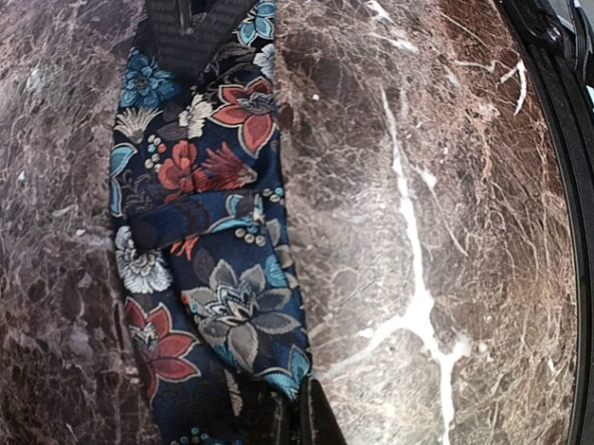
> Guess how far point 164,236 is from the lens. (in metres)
0.099 m
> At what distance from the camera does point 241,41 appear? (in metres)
0.129 m
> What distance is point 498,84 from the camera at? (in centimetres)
15.6 cm
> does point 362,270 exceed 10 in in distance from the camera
no
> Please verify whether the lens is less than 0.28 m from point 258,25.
yes
